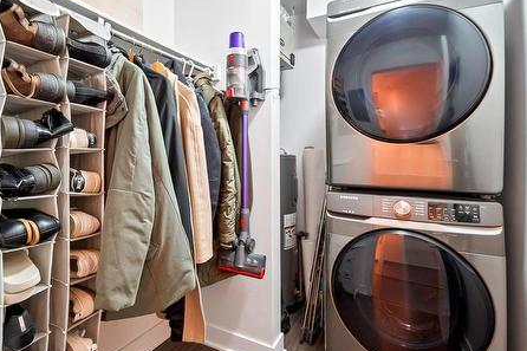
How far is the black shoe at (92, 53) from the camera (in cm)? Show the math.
Edges: (67, 44), (111, 59)
Real size parallel to the image plane ≈ 14.4 cm
Size in pixels = √((111 - 67)² + (59 - 44)²) = 46 px
Focal length ≈ 290 px
Distance = focal length × real size / size in pixels = 290 × 14.4 / 46 = 90.8 cm
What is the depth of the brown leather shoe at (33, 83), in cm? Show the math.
Edges: (1, 74), (66, 92)
Real size parallel to the image plane ≈ 17.5 cm
Size in pixels = √((66 - 1)² + (92 - 74)²) = 67 px
Distance = focal length × real size / size in pixels = 290 × 17.5 / 67 = 75.7 cm
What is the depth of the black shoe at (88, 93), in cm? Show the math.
Edges: (66, 86), (109, 97)
Real size parallel to the image plane ≈ 13.3 cm
Size in pixels = √((109 - 66)² + (97 - 86)²) = 44 px
Distance = focal length × real size / size in pixels = 290 × 13.3 / 44 = 87.7 cm
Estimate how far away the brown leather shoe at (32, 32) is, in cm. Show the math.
Edges: (0, 14), (65, 50)
Real size parallel to the image plane ≈ 19.5 cm
Size in pixels = √((65 - 0)² + (50 - 14)²) = 74 px
Distance = focal length × real size / size in pixels = 290 × 19.5 / 74 = 76.4 cm
